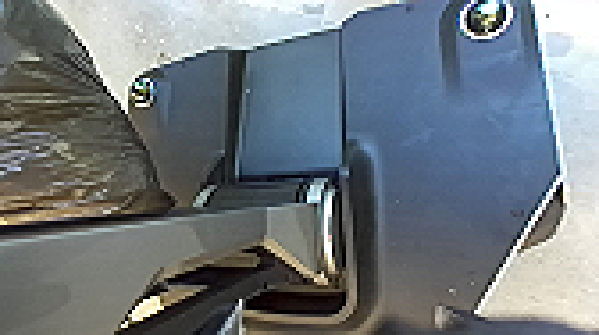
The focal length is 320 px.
* **the trash bag depth:** 26 centimetres
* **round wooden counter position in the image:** round wooden counter not found
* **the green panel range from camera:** can't see any green panel
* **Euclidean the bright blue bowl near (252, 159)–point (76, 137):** not found
